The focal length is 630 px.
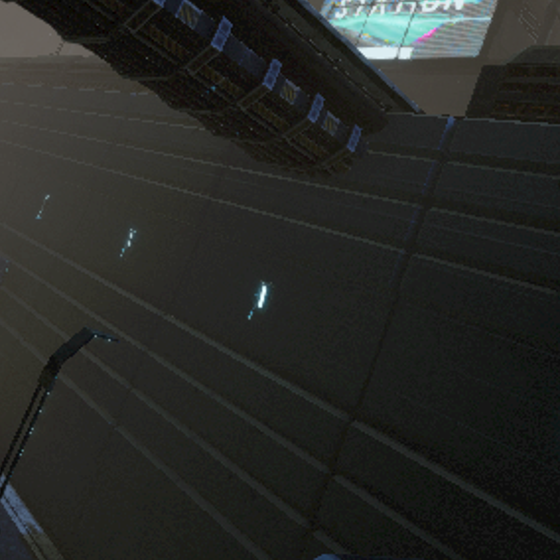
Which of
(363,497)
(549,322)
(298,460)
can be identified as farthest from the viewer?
(298,460)

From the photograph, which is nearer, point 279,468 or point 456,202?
point 456,202

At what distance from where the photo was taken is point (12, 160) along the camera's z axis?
24.9m

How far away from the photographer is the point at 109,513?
1548cm

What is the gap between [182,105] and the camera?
39.8 ft

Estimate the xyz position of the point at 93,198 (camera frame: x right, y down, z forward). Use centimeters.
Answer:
(-620, -276, 2025)

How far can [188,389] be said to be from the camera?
14.7 metres

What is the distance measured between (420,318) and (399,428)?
6.21 ft

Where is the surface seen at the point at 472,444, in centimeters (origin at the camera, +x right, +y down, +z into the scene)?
(290, 239, 1085)

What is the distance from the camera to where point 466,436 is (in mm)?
10941

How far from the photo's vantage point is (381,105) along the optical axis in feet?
42.7

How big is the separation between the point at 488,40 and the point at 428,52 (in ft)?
8.42

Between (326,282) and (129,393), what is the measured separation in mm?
6091

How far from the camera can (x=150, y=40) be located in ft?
31.5

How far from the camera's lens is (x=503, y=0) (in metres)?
24.7

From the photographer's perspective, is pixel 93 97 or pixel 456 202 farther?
pixel 93 97

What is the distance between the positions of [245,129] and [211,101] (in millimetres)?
1303

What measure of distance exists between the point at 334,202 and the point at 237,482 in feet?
19.2

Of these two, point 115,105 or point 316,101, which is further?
point 115,105

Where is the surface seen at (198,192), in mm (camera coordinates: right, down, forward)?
(-2260, -2457, 16899)

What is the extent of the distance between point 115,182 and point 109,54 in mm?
8987

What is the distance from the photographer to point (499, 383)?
10818 millimetres

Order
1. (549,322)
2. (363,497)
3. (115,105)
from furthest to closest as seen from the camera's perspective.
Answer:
1. (115,105)
2. (363,497)
3. (549,322)
